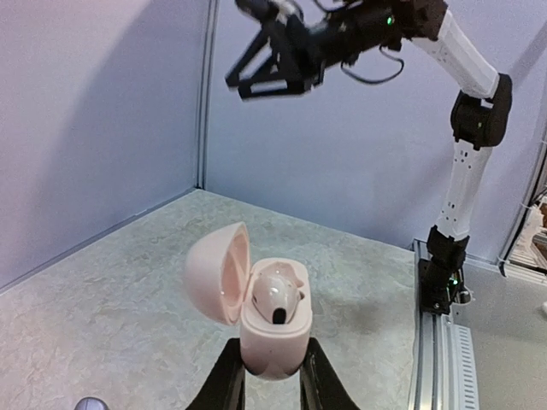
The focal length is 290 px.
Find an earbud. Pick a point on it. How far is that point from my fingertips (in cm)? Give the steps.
Where the fingertips would meet: at (272, 350), depth ≈ 9.3 cm
Earbud: at (276, 295), depth ≈ 7.5 cm
Ahead = object depth − fingertip depth = 7.5 − 9.3 = -1.8 cm
Right of the fingertips ≈ 0.1 cm
Down from the fingertips ≈ -2.7 cm
Total distance = √(ahead² + right² + down²) = √((-1.8)² + 0.1² + (-2.7)²) = 3.2 cm
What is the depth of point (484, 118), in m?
0.370
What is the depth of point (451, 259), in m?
0.502
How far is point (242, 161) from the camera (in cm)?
93.0
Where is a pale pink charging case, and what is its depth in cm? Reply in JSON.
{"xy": [219, 275], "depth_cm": 7.3}
